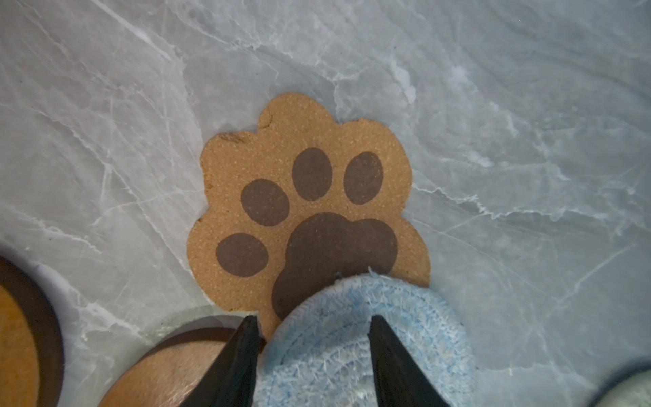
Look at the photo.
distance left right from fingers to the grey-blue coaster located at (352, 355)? Just about 1.7 centimeters right.
